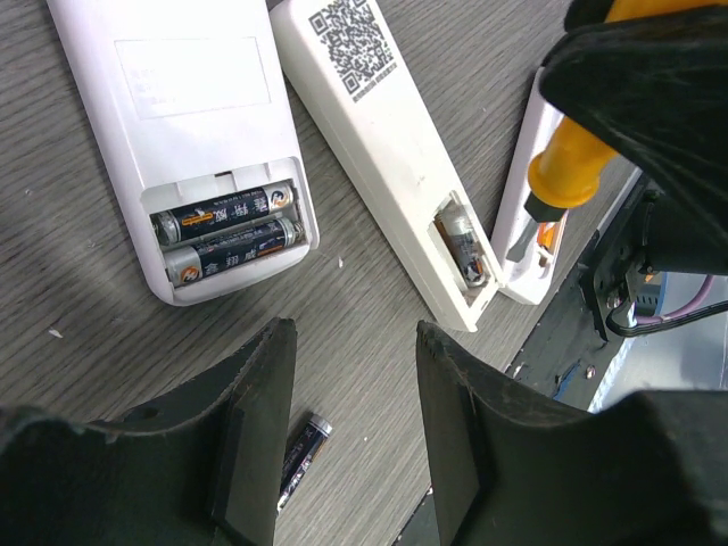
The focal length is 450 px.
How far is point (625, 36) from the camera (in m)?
0.072
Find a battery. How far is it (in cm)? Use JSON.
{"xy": [180, 224], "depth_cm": 12.0}
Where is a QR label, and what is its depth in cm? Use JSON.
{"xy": [360, 54], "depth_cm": 14.6}
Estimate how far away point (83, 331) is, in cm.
11.9
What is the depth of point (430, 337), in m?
0.122
